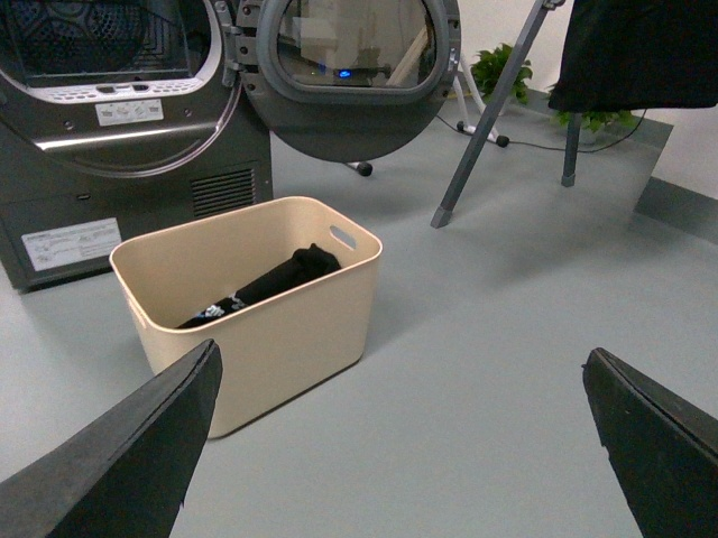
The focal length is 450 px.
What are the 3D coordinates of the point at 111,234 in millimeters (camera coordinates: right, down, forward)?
(-547, -90, 986)

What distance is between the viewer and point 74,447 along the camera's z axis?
0.217 ft

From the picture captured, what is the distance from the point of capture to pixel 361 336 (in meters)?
0.78

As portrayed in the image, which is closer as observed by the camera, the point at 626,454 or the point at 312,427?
the point at 626,454

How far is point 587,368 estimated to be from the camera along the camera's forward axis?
10.0 cm

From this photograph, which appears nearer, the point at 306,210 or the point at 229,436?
the point at 229,436

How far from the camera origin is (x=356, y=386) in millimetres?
783

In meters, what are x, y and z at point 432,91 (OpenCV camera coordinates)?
(0.186, -0.462, 1.119)

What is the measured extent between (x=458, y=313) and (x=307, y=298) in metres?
0.46

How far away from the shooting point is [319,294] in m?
0.65

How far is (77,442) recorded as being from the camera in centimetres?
6.7

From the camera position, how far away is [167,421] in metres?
0.08

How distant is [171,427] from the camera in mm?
79

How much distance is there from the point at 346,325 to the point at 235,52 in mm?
637

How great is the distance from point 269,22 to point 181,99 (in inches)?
9.64

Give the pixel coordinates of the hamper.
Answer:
(279, 325)

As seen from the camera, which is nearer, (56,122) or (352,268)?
(352,268)
